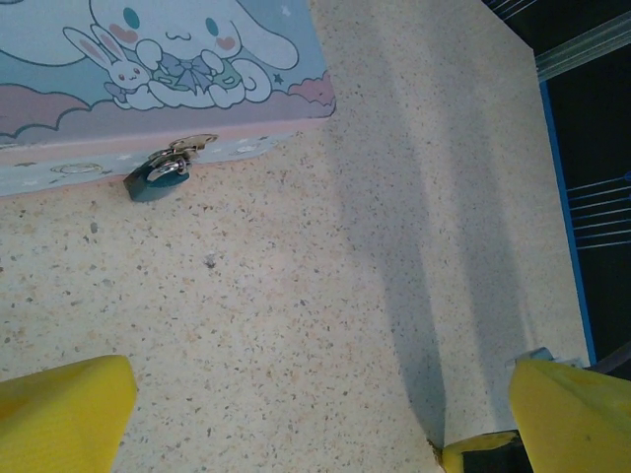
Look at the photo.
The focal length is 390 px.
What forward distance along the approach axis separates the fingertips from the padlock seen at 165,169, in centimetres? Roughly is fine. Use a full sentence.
The padlock seen at 165,169 lies ahead of the gripper tips, along the gripper axis, by 11 centimetres.
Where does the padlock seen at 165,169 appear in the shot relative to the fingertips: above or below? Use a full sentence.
The padlock seen at 165,169 appears above the fingertips in the shot.
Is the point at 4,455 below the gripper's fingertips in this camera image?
Yes.
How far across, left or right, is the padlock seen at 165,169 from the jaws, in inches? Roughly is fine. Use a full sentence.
The lateral shift required before the jaws line up with the padlock seen at 165,169 is 3 inches to the left.
